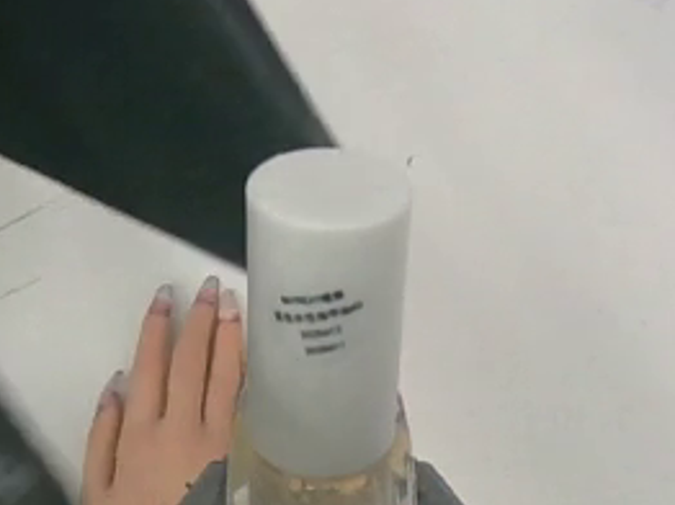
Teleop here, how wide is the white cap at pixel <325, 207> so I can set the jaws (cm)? Probably around 1.5 cm.
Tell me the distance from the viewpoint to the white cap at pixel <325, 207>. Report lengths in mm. Looks like 97 mm.
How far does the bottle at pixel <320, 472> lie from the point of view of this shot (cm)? Estimated at 11.0 cm.
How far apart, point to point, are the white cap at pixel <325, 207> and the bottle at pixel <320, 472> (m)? I get 0.030 m.
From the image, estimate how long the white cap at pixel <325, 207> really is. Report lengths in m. Best guess, 0.035 m.
